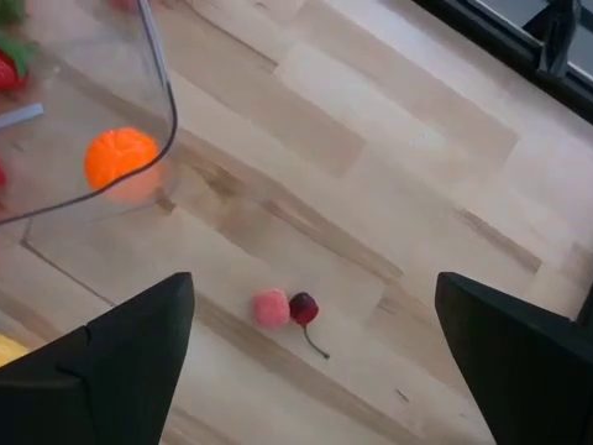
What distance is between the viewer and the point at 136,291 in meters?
0.294

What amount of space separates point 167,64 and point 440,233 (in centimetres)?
26.3

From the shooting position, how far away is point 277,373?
11.75 inches

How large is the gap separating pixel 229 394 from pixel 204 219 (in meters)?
0.131

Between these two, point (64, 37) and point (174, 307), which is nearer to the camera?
point (174, 307)

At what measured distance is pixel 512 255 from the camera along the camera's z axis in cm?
34.0

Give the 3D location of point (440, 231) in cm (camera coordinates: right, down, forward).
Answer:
(11.8, 0.8, 33.4)

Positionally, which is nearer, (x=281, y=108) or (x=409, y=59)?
(x=281, y=108)

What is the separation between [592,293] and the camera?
0.340 metres

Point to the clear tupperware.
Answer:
(80,148)

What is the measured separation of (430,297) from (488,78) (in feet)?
0.671

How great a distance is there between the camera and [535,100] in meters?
0.367

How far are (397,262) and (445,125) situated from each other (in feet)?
0.421

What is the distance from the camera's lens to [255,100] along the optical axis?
33.1 cm

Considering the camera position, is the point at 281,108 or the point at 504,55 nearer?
the point at 281,108

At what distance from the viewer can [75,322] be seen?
0.935 feet

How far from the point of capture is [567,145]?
364mm

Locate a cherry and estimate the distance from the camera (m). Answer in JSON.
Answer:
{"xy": [304, 309], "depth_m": 0.288}

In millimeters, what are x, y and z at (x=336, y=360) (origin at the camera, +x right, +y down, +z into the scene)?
(30, 104, 306)
